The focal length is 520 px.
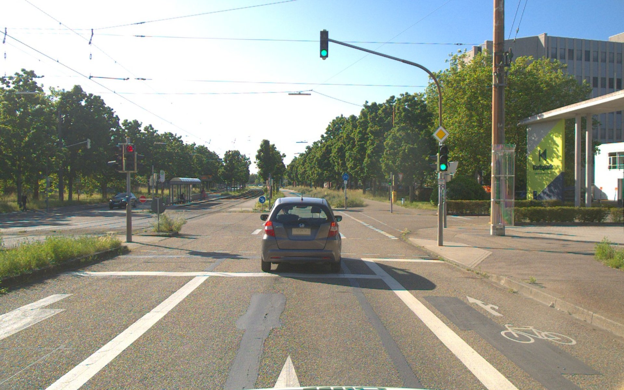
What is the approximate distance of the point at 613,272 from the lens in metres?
10.7

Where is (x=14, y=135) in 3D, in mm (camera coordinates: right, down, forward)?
(-29087, -5134, 50427)

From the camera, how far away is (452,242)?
1786cm

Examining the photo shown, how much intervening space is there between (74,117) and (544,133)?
5518cm

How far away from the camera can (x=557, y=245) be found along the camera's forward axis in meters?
16.2

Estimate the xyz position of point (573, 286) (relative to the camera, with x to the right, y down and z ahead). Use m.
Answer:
(4.30, 1.52, 8.79)

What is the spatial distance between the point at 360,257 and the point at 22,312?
867 centimetres

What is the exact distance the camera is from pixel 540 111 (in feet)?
164

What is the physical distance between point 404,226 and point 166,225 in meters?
12.7

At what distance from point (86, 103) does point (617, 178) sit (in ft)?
242

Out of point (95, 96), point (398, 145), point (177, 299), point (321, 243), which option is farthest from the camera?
point (95, 96)

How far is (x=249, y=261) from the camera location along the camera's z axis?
12626mm

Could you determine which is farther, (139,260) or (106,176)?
(106,176)

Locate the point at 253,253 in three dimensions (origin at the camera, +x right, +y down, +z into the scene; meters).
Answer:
(-1.75, 1.62, 14.31)

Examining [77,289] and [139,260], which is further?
[139,260]

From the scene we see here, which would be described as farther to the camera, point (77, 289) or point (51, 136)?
point (51, 136)

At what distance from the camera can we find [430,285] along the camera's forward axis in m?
9.58

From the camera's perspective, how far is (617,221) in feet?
101

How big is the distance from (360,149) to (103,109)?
1363 inches

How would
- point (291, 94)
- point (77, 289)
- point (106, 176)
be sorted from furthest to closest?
1. point (106, 176)
2. point (291, 94)
3. point (77, 289)

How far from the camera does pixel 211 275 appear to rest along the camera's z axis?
1027 centimetres

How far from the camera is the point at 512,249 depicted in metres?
15.4

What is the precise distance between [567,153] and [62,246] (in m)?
52.0
